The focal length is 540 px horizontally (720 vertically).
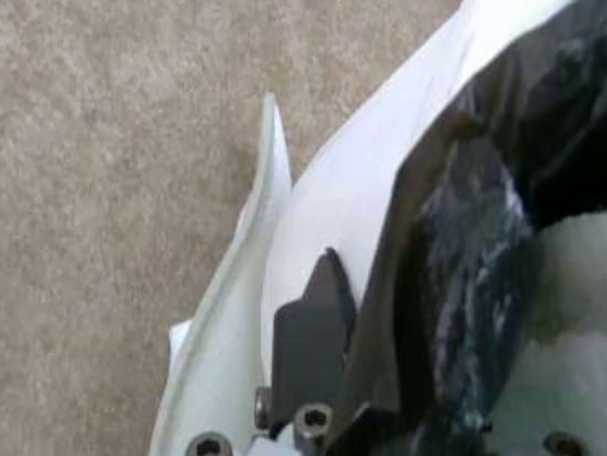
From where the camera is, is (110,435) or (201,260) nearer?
(110,435)

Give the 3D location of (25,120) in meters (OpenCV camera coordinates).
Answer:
(-0.200, -0.058, 0.388)

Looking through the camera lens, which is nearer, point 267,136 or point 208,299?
point 208,299

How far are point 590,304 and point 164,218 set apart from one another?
1.105 feet

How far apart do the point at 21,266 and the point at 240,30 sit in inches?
10.47

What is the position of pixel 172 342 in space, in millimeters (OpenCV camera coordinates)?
(-86, 56, 347)

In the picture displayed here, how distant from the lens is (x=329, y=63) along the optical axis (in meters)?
0.544

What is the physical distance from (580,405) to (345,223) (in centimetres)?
6.9

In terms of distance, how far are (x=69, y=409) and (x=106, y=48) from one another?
0.233 meters

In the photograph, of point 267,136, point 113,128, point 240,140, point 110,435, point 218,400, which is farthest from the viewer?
point 240,140

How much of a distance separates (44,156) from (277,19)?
0.254m

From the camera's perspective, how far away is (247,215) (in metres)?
0.318

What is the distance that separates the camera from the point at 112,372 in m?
0.331

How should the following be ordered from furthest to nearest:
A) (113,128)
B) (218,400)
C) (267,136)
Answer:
(113,128), (267,136), (218,400)

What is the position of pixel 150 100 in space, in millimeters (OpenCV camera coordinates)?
(-123, -77, 439)

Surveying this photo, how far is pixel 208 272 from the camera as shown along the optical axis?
389mm

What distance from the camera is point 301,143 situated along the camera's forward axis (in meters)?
0.481

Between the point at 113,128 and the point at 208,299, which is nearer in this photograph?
the point at 208,299

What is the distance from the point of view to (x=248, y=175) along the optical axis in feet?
1.452

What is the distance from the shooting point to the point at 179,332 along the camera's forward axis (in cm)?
34.9

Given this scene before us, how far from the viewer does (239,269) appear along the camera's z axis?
295 mm

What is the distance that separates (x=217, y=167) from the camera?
43.4 centimetres

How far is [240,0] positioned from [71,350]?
314mm
